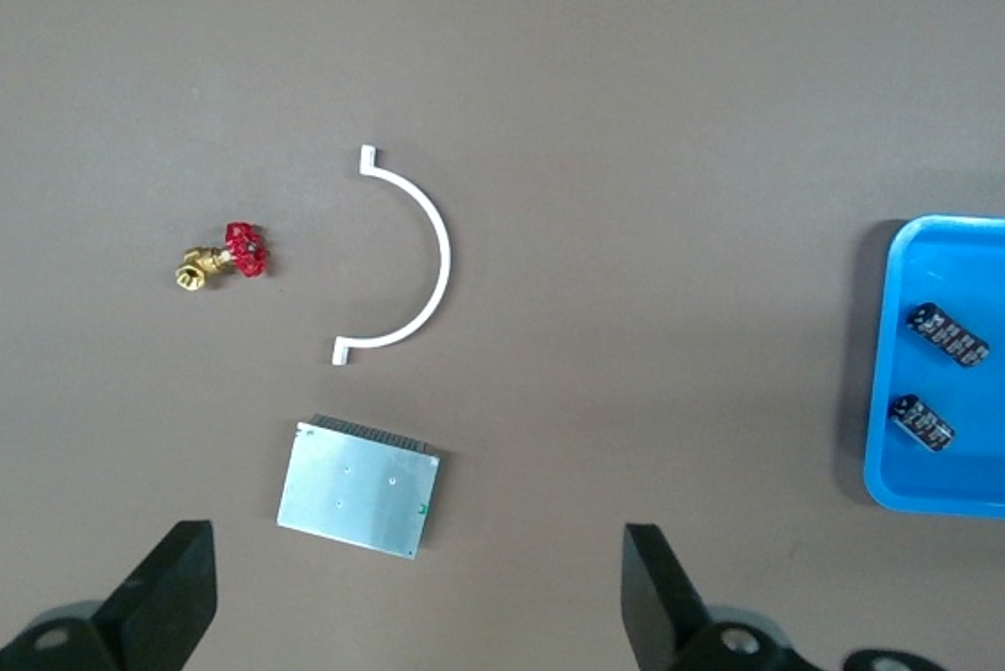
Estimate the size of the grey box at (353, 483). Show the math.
True size ~ 13.2 cm
Endpoints: (288, 467), (430, 503)
Size in the image = sqrt((430 - 288)**2 + (503 - 467)**2) = 146 px
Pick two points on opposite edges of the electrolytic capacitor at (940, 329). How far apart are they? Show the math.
True size ~ 6.9 cm
Endpoints: (914, 310), (980, 359)
Size in the image = sqrt((980 - 914)**2 + (359 - 310)**2) = 82 px
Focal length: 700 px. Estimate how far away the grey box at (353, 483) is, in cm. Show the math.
Distance from the camera = focal length * true size / size in the image = 700 * 13.2 / 146 = 63.3 cm
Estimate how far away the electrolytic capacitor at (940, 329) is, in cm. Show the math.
Distance from the camera = focal length * true size / size in the image = 700 * 6.9 / 82 = 58.9 cm
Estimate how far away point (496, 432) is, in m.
0.647
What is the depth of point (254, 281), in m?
0.644
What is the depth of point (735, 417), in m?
0.638
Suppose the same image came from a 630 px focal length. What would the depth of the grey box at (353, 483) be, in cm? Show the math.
Distance from the camera = focal length * true size / size in the image = 630 * 13.2 / 146 = 57.0 cm
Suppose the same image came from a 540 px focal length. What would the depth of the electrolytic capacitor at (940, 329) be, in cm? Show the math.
Distance from the camera = focal length * true size / size in the image = 540 * 6.9 / 82 = 45.4 cm
